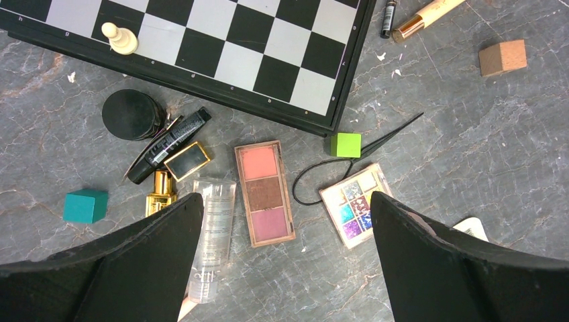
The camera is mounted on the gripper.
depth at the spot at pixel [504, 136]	14 inches
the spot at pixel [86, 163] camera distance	11 inches
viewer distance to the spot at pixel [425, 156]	13 inches
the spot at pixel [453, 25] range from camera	13 inches
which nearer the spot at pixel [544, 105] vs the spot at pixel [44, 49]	The spot at pixel [44, 49]
